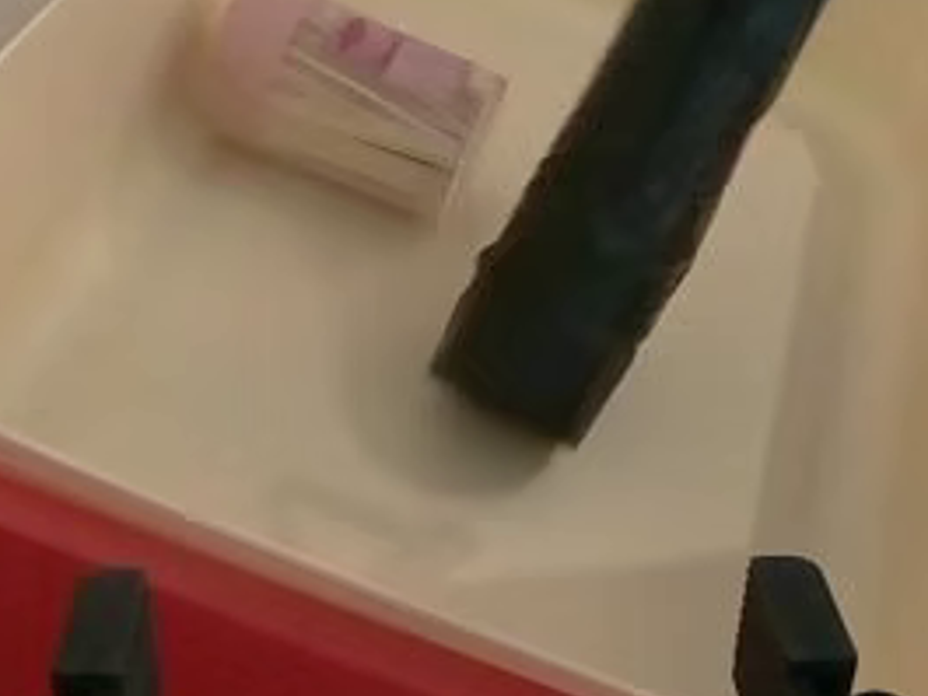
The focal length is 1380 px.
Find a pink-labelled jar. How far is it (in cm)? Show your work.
Position in the image: (327, 78)
Edge pixels: (296, 170), (364, 16)
Size in pixels = √((364 - 296)² + (170 - 16)²) = 168 px
Real size ≈ 5.0 cm
Depth = focal length · real size / size in pixels = 1380 · 5.0 / 168 = 41.1 cm
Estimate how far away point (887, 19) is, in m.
0.475
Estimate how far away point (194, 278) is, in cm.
39.2
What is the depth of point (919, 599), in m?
0.324
